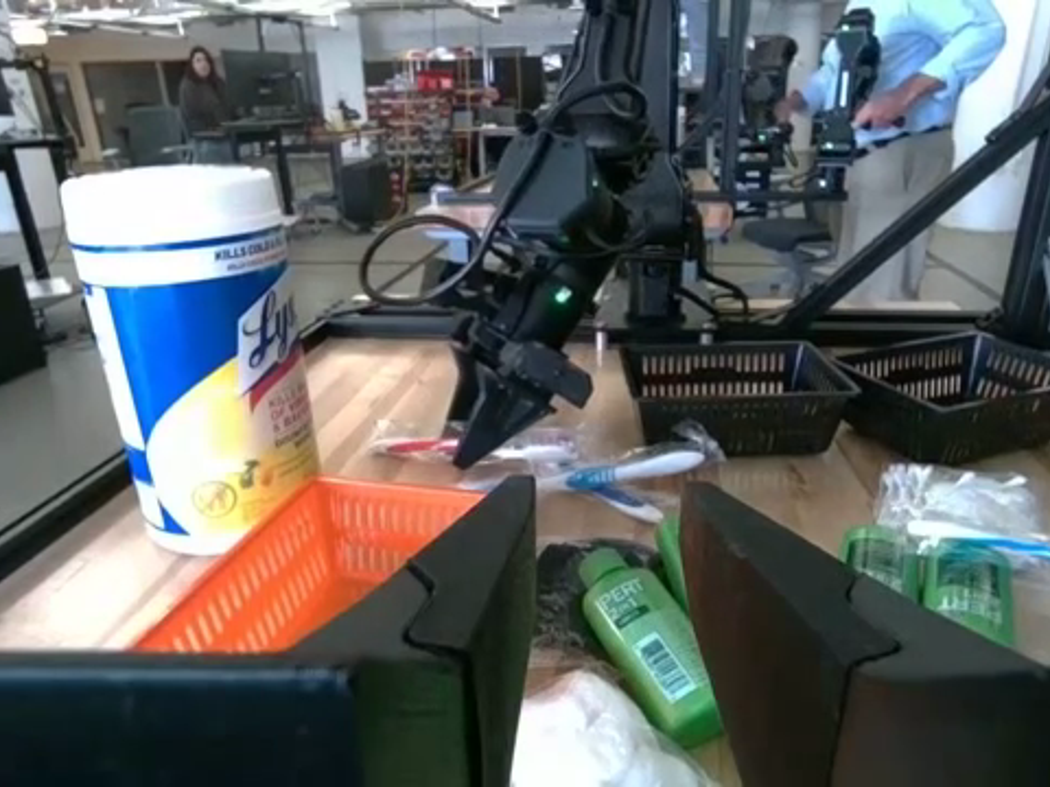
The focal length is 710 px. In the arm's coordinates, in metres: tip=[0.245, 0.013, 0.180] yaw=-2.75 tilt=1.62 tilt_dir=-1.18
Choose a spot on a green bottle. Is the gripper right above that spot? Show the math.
Green bottle: pixel (635, 615)
Going straight down, the gripper lands: below the image
Offset right in the image ≈ 0.029 m
Offset up in the image ≈ 0.173 m
Image right, in the arm's axes = (cos(yaw), sin(yaw)) = (cos(-2.75), sin(-2.75)) = (-0.924, -0.382)
Image up, in the arm's axes = (-sin(yaw), cos(yaw)) = (0.382, -0.924)
Move = offset right · image right + offset up · image up = 0.029 · (-0.924, -0.382) + 0.173 · (0.382, -0.924) = (0.039, -0.171) m
Goal = tip + move = (0.245, 0.013) + (0.039, -0.171) = (0.284, -0.158) m
Distance to move = √(0.039² + (-0.171)²) = 0.175 m
Lined up (within 0.02 m)? 0.175 ≥ 0.02, so no
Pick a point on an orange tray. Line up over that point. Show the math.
Orange tray: pixel (337, 538)
Going straight down, the gripper lands: below the image
Offset right in the image ≈ -0.123 m
Offset up in the image ≈ 0.244 m
Image right, in the arm's axes = (cos(yaw), sin(yaw)) = (cos(-2.75), sin(-2.75)) = (-0.924, -0.382)
Image up, in the arm's axes = (-sin(yaw), cos(yaw)) = (0.382, -0.924)
Move = offset right · image right + offset up · image up = -0.123 · (-0.924, -0.382) + 0.244 · (0.382, -0.924) = (0.207, -0.178) m
Goal = tip + move = (0.245, 0.013) + (0.207, -0.178) = (0.452, -0.165) m
Distance to move = √(0.207² + (-0.178)²) = 0.273 m
Lined up already (within 0.02 m)? 0.273 ≥ 0.02, so no
